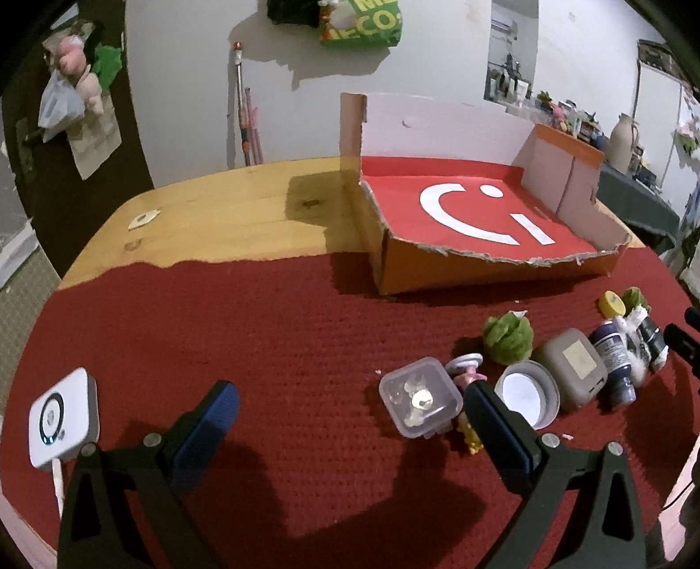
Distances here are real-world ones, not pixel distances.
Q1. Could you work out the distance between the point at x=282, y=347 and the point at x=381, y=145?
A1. about 262 millimeters

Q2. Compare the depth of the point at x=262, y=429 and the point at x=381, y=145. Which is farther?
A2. the point at x=381, y=145

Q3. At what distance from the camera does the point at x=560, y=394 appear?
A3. about 110 millimeters

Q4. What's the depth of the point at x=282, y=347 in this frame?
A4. about 151 millimeters

